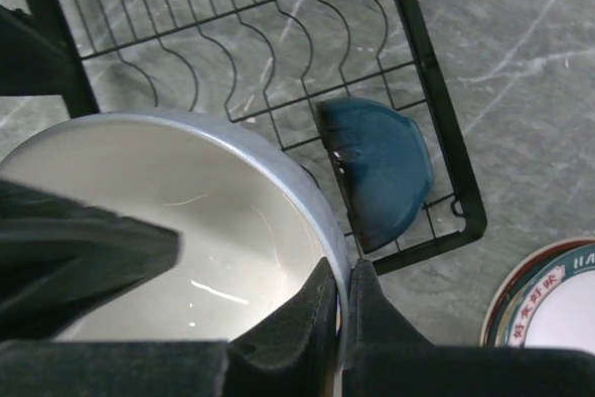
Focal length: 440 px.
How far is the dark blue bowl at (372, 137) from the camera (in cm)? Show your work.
True size ≈ 10.1 cm
Opposite edges: (358, 97), (404, 230)
Size in the image = √((404 − 358)² + (230 − 97)²) = 141 px
Distance from the camera = focal length × true size / size in the image = 440 × 10.1 / 141 = 31.5 cm
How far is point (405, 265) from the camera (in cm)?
38.1
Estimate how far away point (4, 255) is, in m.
0.082
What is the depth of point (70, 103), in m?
0.331
